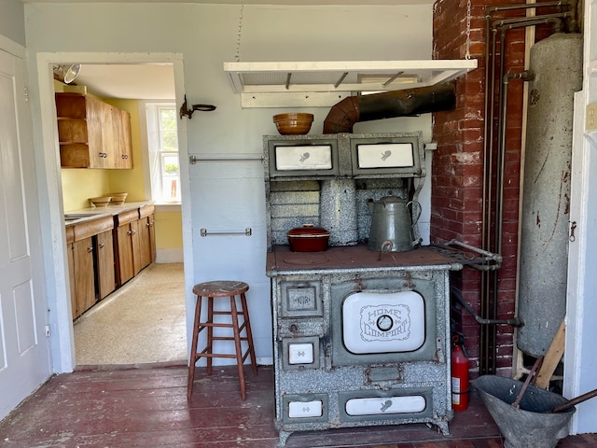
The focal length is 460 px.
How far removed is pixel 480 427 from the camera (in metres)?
2.27

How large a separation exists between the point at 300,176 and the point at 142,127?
445 centimetres

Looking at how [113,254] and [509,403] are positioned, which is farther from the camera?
[113,254]

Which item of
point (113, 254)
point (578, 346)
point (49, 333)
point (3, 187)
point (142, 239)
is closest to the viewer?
point (578, 346)

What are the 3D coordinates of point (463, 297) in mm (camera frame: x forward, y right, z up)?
(2605, 926, -412)

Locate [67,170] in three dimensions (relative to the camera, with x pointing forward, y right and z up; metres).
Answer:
(4.87, -2.43, 0.56)

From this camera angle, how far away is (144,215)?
5.79m

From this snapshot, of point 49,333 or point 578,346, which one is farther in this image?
point 49,333

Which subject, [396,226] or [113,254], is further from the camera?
[113,254]

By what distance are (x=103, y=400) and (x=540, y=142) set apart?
107 inches

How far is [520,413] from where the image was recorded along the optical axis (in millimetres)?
1919

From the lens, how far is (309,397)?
2166mm

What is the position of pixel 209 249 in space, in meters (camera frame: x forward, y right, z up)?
(2.95, -0.57, -0.16)

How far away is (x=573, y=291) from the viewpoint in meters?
2.09

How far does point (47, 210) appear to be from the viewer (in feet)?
9.35

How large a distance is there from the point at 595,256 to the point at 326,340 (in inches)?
49.1

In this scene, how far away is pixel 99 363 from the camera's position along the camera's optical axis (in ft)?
10.2

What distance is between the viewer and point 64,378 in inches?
114

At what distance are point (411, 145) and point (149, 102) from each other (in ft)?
15.3

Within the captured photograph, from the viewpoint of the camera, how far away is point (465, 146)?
2486mm

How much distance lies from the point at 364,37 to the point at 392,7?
0.24 metres

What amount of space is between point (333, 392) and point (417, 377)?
0.40 m

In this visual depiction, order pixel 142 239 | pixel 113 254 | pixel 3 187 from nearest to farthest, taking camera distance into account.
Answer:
pixel 3 187 < pixel 113 254 < pixel 142 239
